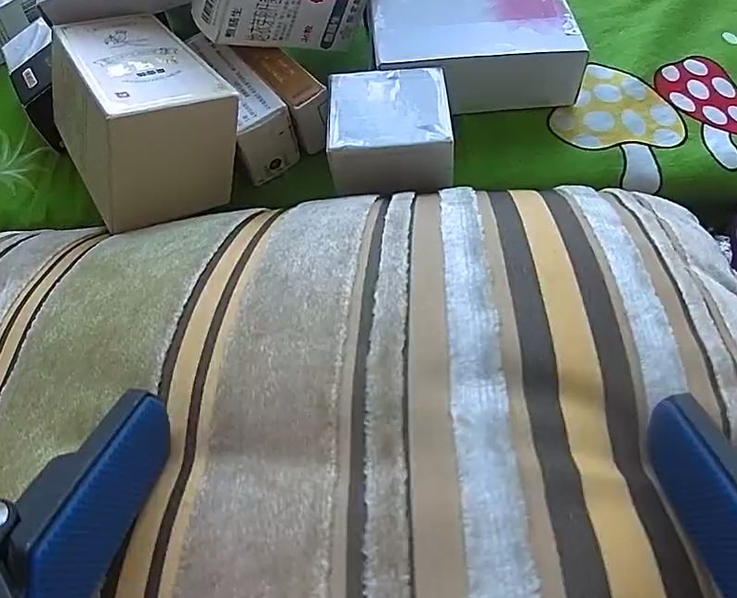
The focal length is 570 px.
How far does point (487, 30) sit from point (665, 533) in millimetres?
200

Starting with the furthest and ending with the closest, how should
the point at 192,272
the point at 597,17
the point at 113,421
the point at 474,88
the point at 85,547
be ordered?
the point at 597,17, the point at 474,88, the point at 192,272, the point at 113,421, the point at 85,547

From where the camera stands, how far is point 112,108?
0.556 ft

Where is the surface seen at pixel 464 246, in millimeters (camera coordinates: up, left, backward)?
(13, -24, -144)

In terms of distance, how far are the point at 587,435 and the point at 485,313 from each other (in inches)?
1.42

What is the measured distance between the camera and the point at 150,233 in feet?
0.587

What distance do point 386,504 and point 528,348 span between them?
4.4 cm

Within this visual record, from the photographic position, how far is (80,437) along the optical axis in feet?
0.387

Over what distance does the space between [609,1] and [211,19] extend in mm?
213

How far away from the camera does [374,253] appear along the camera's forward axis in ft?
0.472

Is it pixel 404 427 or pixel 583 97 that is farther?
pixel 583 97

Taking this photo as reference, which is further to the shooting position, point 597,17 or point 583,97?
point 597,17

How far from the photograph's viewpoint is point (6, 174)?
263mm

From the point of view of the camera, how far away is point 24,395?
12.9 cm

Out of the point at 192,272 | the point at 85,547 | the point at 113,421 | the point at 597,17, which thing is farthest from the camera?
the point at 597,17

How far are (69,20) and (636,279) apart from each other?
25.6 centimetres

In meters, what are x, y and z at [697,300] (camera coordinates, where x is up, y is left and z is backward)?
(-0.002, -0.084, -0.130)

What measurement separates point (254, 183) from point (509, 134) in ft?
0.364

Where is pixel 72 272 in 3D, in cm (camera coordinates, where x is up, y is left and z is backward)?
(0.6, 9.4, -16.4)

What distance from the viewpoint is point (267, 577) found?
0.298ft

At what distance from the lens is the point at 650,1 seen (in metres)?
0.260

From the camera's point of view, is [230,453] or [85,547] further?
[230,453]

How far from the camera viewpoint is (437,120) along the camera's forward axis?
197 mm
